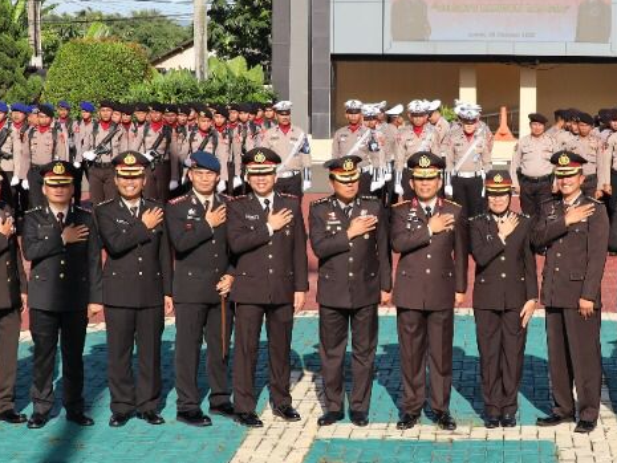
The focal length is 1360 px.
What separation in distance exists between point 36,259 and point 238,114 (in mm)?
13177

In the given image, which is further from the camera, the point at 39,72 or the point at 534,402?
the point at 39,72

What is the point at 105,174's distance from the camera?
62.7 feet

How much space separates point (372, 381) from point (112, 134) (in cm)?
1281

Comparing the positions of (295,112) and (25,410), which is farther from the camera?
(295,112)

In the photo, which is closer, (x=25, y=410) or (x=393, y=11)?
(x=25, y=410)

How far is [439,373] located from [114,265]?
2.31 m

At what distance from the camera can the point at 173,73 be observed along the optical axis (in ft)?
111

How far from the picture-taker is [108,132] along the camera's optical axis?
2145 cm

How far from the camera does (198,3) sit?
3297 centimetres

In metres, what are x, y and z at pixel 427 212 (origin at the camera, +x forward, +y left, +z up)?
(9.21, -0.81, 0.13)

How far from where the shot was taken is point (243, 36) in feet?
207

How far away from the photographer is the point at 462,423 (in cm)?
929

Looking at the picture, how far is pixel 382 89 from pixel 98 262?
111ft

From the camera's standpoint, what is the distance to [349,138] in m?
18.6

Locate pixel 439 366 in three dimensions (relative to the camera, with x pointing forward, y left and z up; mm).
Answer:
(9200, -891, -915)

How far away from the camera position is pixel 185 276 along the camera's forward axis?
30.8ft

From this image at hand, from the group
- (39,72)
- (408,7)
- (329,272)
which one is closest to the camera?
(329,272)

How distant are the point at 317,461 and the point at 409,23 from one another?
2377 centimetres

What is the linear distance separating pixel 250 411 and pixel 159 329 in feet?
2.78

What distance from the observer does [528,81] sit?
36.4 meters

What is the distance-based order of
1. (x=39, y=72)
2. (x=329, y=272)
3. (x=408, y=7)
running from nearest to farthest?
(x=329, y=272) → (x=408, y=7) → (x=39, y=72)

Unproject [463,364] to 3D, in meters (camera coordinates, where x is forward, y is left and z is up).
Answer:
(11.23, -1.29, -1.10)
